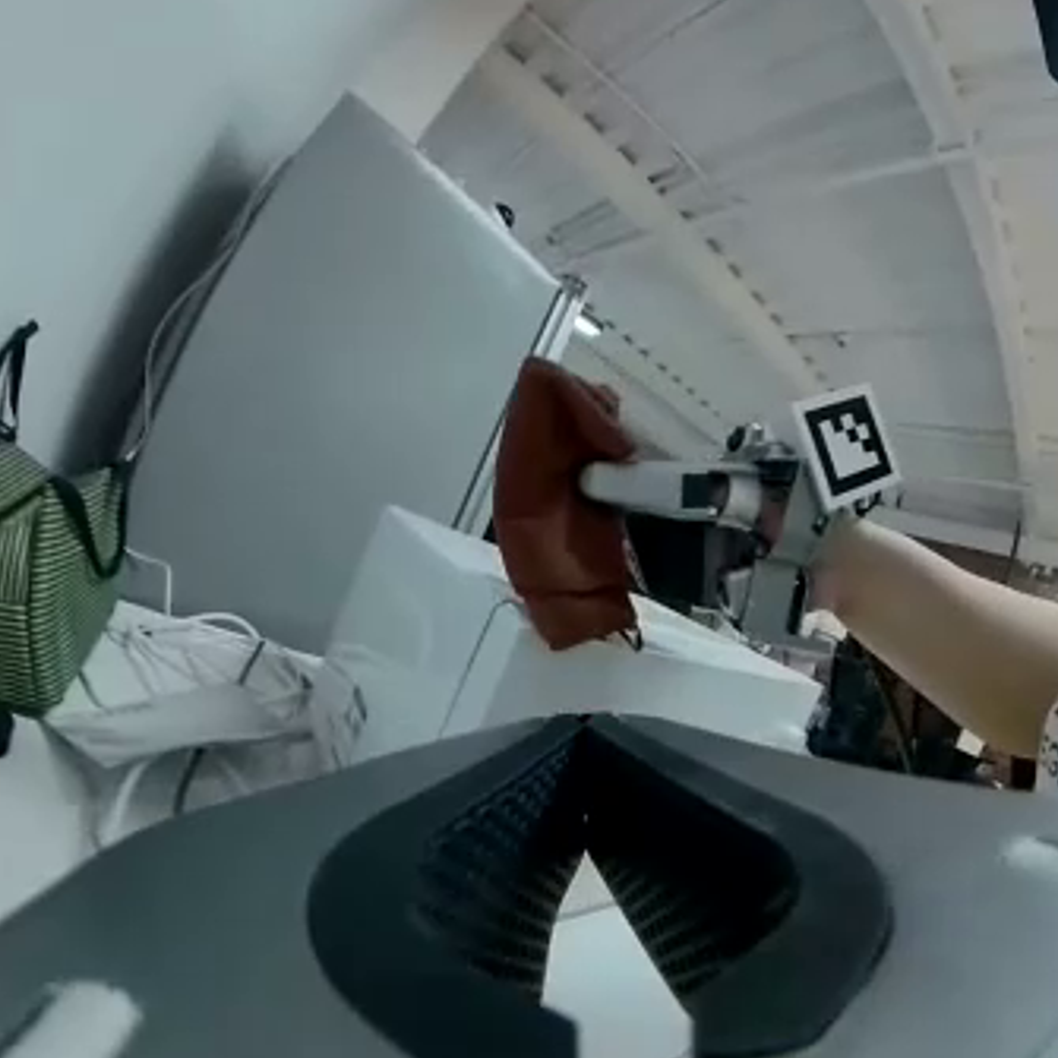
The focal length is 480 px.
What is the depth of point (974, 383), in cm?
252.7
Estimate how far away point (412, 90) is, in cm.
107.2
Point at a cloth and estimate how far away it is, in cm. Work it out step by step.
Position in the image: (563, 513)
Edge pixels: (562, 649), (566, 371)
Apparent size = sqrt((566 - 562)**2 + (649 - 371)**2) = 278 px
Physical size ~ 15.7 cm
Distance from the camera = focal length * physical size / apparent size = 480 * 15.7 / 278 = 27.1 cm
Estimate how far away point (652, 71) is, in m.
1.597
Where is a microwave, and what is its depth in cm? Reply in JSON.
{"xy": [510, 645], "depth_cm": 24.9}
